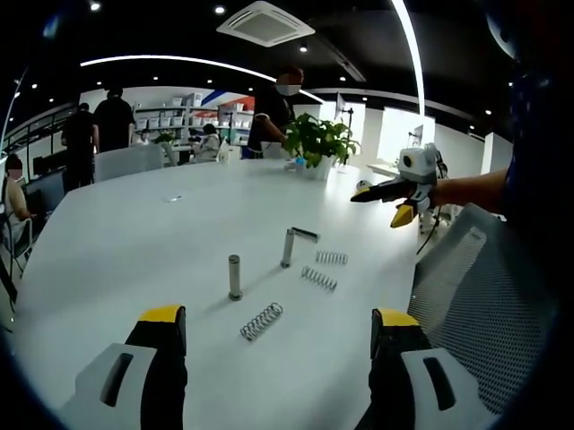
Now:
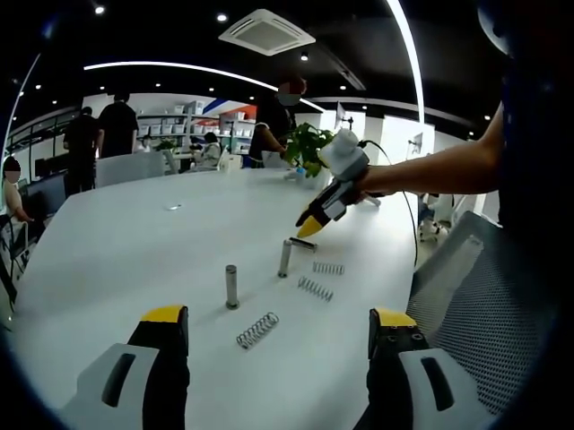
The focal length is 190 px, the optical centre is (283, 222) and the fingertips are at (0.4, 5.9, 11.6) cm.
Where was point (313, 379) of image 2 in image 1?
[318, 371]
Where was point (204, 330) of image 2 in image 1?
[206, 322]
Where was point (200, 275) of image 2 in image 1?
[201, 268]
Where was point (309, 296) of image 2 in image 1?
[313, 286]
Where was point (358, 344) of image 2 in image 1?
[360, 336]
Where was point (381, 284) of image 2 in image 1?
[384, 275]
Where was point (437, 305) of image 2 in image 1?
[439, 298]
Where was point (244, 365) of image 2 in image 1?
[247, 358]
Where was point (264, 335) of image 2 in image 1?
[268, 326]
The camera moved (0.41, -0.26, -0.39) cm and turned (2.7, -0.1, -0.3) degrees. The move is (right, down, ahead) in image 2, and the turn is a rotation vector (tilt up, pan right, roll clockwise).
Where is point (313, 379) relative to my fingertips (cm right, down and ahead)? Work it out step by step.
Same point in image 1: (318, 371)
Lens distortion: too large to triangulate
Depth by eye ≈ 13.2 cm
Right of the camera ≈ 2.8 cm
Down from the camera ≈ 14.8 cm
From the fingertips = (right, down, depth) - fingertips = (2.8, 14.8, 13.2) - (0.4, 5.9, 11.6) = (2.4, 8.9, 1.6) cm
Between the fingers? no
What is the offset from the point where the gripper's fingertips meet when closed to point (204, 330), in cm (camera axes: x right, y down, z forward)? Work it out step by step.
Same point in image 1: (206, 322)
Lens distortion: too large to triangulate
Depth by eye ≈ 17.0 cm
Right of the camera ≈ -8.6 cm
Down from the camera ≈ 11.7 cm
From the fingertips = (right, down, depth) - fingertips = (-8.6, 11.7, 17.0) - (0.4, 5.9, 11.6) = (-9.0, 5.8, 5.4) cm
Between the fingers? no
